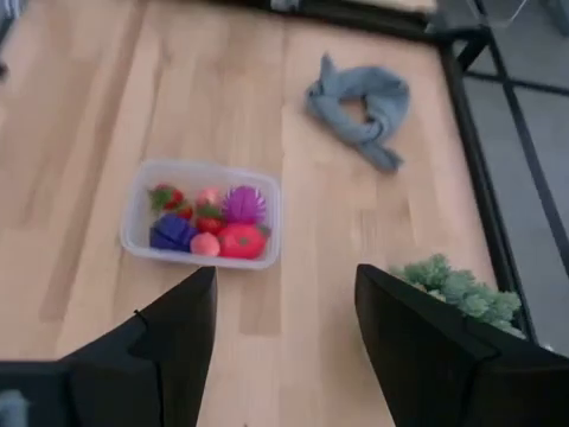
The camera's distance to the spot at pixel column 406, row 144 comes out to 623 mm.
The camera is separated from the spot at pixel column 567, row 336 by 1580 mm.
The camera sees the spot at pixel column 415, row 335 at a depth of 76 mm.
The scene depth at the spot at pixel column 494, row 121 is 2055 mm.
From where the picture was taken, the spot at pixel column 42, row 108 is about 490 mm away.
